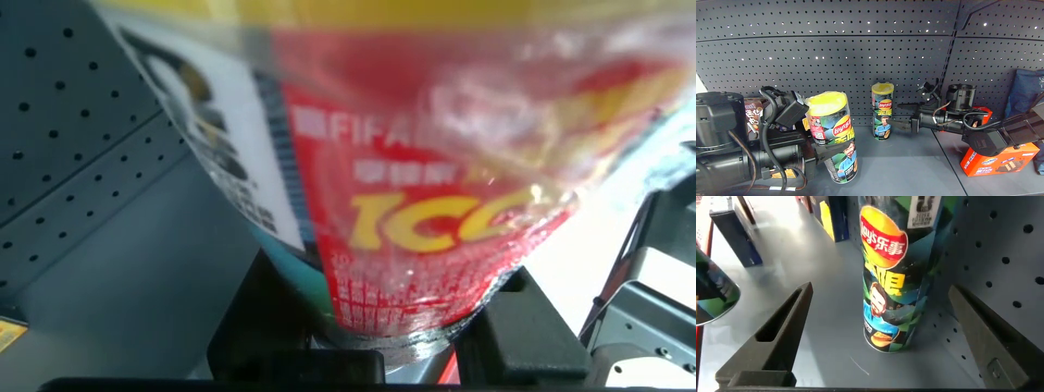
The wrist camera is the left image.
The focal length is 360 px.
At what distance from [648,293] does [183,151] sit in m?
0.500

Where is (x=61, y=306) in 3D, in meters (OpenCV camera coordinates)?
(-0.213, 0.078, 0.263)

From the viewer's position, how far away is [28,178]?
0.243 m

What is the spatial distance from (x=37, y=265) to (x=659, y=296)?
57.6 cm

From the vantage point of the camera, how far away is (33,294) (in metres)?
0.267

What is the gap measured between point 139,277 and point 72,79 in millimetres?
149

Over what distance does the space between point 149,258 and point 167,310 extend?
0.049 m

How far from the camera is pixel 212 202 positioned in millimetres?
314

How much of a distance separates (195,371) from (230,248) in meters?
0.090

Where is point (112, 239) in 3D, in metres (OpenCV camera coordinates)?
(-0.195, 0.031, 0.294)

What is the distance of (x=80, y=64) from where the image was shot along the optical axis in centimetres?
24.2

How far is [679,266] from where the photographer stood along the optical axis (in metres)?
0.387

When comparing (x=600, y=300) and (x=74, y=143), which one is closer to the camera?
(x=74, y=143)

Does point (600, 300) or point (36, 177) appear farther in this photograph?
point (600, 300)

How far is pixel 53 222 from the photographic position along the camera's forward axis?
268 mm

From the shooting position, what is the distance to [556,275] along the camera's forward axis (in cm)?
42.8

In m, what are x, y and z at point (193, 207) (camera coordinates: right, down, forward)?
(-0.135, 0.005, 0.310)

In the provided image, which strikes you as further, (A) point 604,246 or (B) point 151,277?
(A) point 604,246

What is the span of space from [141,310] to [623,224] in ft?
1.827

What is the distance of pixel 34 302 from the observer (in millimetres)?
264

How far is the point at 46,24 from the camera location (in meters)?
0.217
